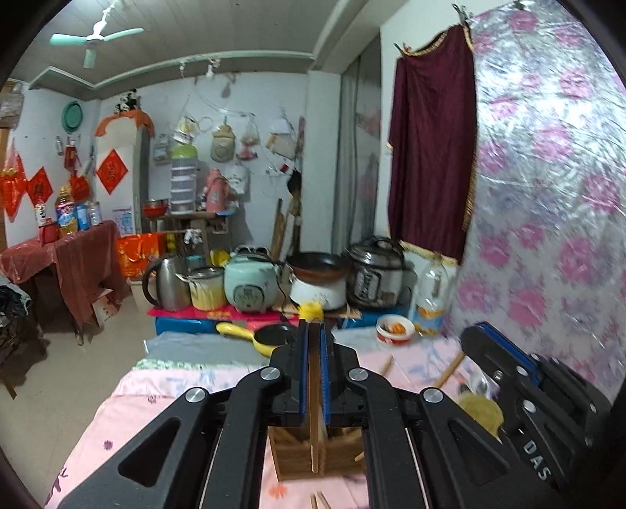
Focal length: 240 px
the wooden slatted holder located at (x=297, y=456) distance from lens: 0.256 m.
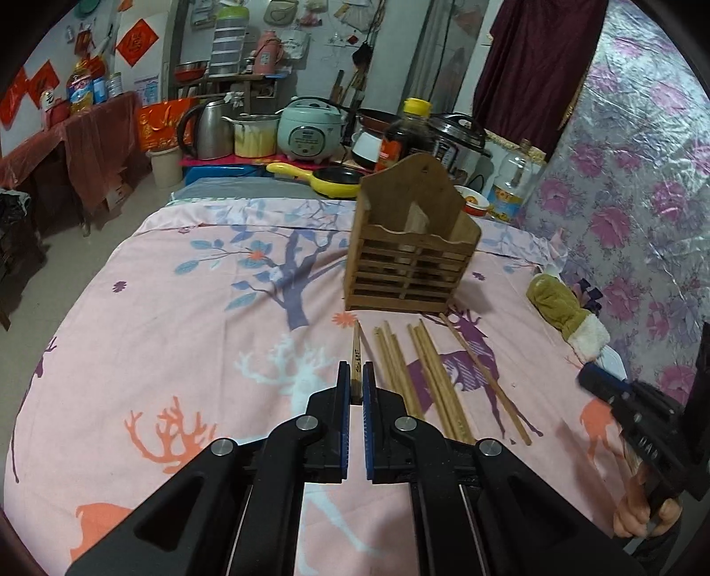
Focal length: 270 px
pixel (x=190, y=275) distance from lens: 0.333 m.
